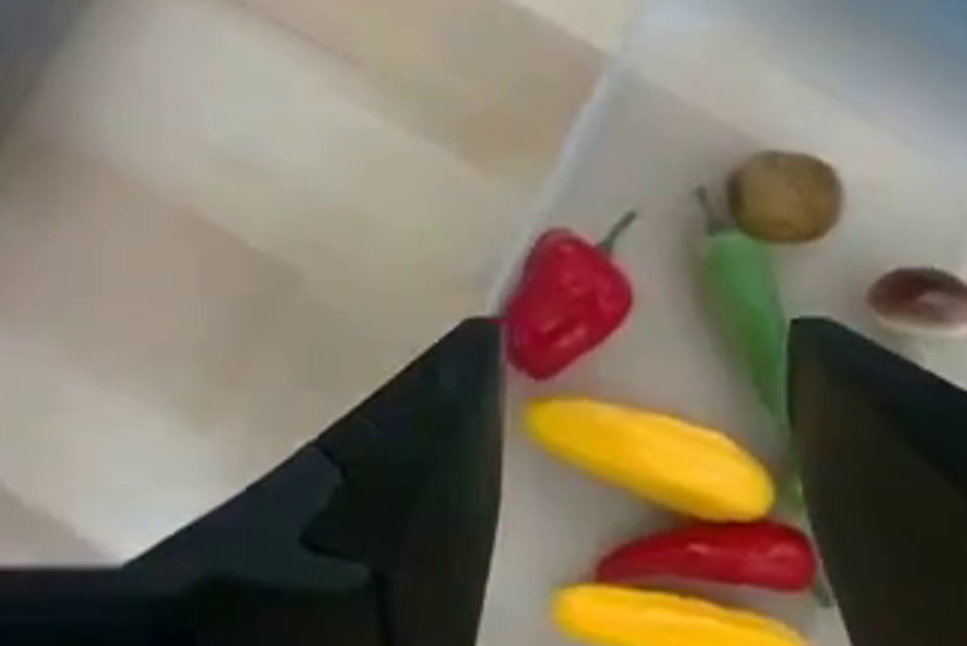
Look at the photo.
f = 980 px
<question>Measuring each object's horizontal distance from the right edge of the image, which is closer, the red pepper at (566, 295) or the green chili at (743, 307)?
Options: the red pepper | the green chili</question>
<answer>the green chili</answer>
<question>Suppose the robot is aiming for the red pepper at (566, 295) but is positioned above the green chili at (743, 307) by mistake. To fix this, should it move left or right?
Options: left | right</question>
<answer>left</answer>
